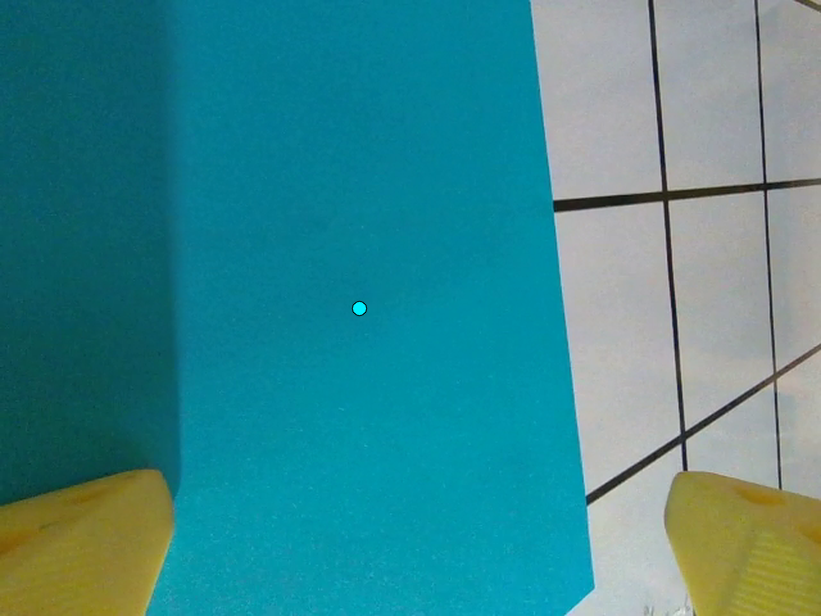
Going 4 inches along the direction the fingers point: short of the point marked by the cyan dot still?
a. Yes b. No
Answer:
b. No
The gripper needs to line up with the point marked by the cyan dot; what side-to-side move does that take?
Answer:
0.5 inches to the left
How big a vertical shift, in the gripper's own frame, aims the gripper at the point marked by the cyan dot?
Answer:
0.8 inches up
